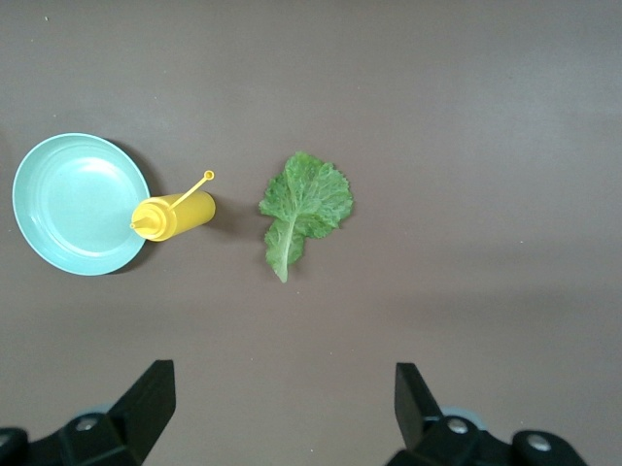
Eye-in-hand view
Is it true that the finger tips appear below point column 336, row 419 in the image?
nope
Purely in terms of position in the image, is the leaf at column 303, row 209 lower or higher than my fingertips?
higher
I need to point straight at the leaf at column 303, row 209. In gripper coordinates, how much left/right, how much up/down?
0.1 centimeters to the right; 5.4 centimeters up
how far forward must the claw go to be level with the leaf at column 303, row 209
35.5 centimeters
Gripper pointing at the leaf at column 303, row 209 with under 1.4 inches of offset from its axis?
nope
